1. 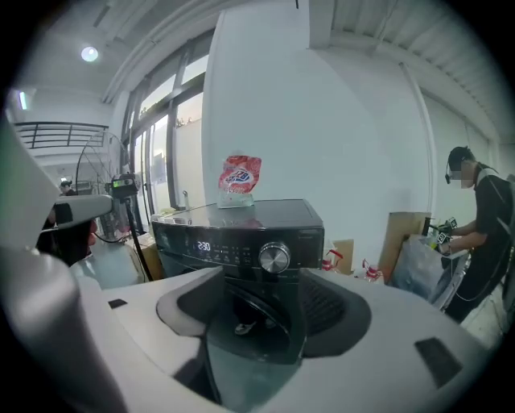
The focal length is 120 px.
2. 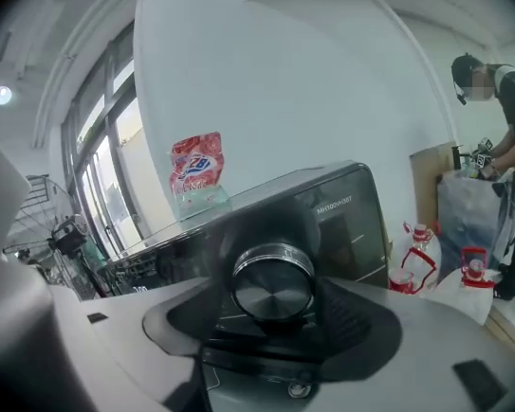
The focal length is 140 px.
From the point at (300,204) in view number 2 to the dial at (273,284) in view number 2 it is 0.059 m.
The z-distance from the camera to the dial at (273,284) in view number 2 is 0.089 m.
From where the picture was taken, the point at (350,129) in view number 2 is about 0.709 m away.
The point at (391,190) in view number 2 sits 0.732 m from the camera.
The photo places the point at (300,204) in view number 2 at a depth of 0.100 m.
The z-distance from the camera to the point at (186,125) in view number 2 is 0.884 m.
